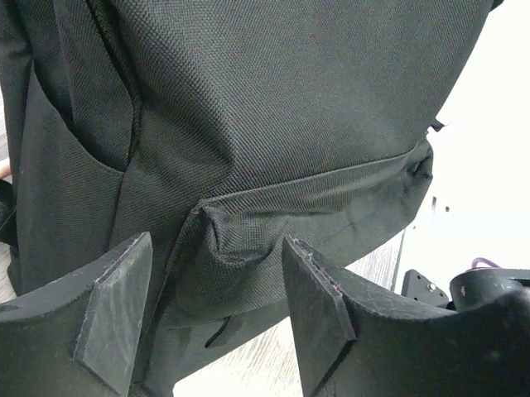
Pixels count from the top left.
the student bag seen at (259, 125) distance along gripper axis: 1.1 inches
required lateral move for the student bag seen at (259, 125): right
